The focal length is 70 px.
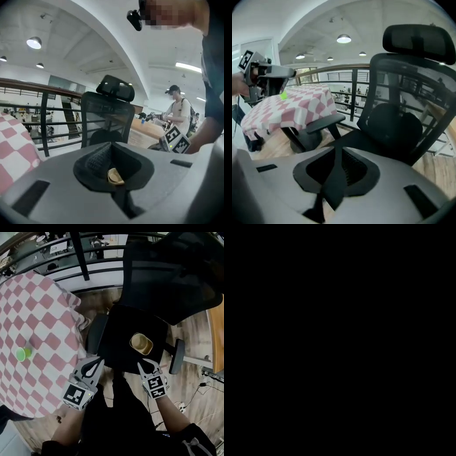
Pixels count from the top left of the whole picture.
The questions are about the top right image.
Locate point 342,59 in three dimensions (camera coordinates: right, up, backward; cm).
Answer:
(-5.5, 501.4, -537.8)

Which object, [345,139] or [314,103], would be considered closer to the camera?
[314,103]

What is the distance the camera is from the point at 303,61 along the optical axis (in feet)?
12.43

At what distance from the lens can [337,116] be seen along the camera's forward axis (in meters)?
0.41

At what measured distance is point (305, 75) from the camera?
3.707 ft

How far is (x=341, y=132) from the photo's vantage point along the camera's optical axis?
1.17m

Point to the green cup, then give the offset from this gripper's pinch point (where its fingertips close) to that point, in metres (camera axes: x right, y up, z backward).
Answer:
[284, 95], offset (-0.451, 0.190, -0.289)

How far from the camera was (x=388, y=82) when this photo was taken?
0.963 feet

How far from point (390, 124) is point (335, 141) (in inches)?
14.09

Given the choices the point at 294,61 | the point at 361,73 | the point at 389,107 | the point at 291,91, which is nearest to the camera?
the point at 389,107

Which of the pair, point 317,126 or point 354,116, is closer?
point 317,126

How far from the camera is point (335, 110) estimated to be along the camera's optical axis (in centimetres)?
69.3

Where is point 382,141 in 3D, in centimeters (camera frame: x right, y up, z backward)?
(24.1, -17.8, -36.3)

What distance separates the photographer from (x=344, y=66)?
0.77 m

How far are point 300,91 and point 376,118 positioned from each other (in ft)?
2.33

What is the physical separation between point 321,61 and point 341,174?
23.698ft

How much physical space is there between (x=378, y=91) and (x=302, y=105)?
420 mm

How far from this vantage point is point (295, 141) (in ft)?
1.86
